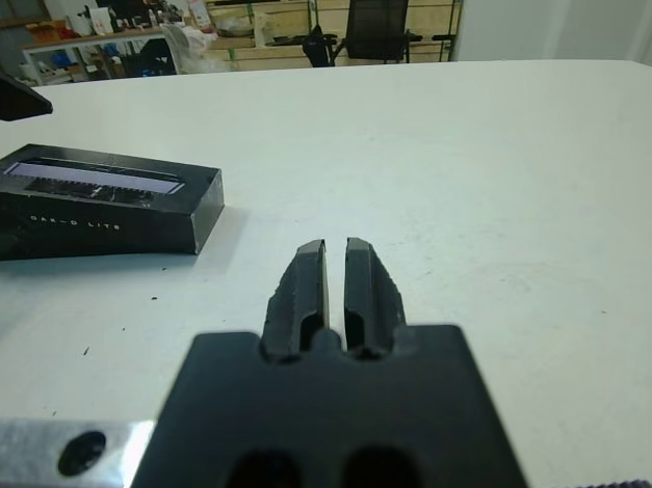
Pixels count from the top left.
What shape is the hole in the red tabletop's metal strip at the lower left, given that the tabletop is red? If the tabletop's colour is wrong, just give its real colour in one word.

White

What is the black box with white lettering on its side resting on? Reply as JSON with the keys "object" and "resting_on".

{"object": "black box", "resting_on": "white table"}

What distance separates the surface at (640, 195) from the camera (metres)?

0.188

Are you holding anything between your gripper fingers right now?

No, nothing is between them.

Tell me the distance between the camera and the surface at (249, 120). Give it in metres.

0.358

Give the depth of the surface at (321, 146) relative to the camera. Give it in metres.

0.283

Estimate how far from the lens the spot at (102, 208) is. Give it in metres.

0.152

